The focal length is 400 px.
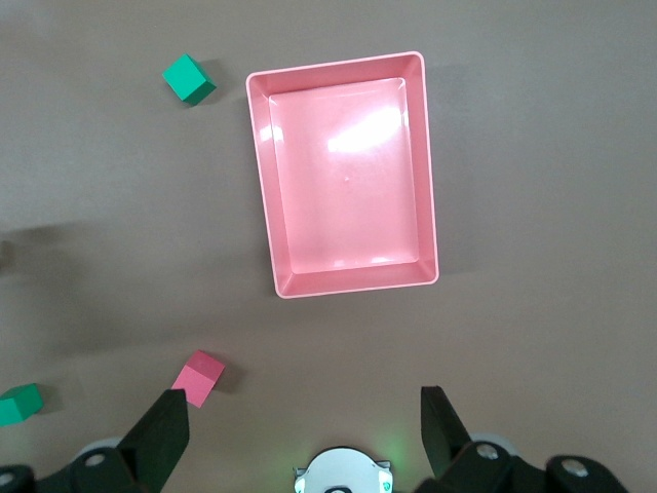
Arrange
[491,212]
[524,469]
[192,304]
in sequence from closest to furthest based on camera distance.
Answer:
[524,469] < [491,212] < [192,304]

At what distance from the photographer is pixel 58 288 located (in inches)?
28.17

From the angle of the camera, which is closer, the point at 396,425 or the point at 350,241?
the point at 350,241

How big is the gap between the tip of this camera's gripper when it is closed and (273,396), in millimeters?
624

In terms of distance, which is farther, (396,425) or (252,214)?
(396,425)

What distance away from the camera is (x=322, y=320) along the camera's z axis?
70.5cm

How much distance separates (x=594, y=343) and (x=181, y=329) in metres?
0.737

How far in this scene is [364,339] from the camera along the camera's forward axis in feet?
2.324

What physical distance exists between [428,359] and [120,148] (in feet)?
2.113

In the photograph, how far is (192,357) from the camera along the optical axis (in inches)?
27.70

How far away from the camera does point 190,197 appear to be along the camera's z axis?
0.671m

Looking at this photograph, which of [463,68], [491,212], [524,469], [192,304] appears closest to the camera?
[524,469]

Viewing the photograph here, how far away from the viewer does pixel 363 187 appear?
656mm

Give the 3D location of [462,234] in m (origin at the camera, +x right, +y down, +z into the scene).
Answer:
(0.219, -0.022, 0.662)

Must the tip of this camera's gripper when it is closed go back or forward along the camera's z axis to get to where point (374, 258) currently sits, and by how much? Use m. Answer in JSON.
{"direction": "forward", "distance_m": 0.515}

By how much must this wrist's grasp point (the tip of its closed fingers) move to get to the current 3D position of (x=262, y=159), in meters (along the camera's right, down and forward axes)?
(-0.090, -0.190, 0.419)

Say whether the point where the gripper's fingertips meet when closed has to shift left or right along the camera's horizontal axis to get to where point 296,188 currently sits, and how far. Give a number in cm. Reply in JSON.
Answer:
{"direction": "left", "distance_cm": 4.7}

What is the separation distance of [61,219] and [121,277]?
14.4 cm

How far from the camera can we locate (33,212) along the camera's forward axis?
689mm

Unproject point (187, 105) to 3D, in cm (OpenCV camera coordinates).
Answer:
(-23.3, -23.2, 64.1)

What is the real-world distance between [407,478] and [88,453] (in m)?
0.795

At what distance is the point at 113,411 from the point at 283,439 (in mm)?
335

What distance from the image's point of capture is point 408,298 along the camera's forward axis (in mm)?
689

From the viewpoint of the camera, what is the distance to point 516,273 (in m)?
0.671

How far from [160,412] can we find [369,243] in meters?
0.562

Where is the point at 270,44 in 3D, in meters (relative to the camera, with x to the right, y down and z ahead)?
(-0.094, -0.318, 0.616)

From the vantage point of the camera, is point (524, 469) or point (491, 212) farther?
point (491, 212)
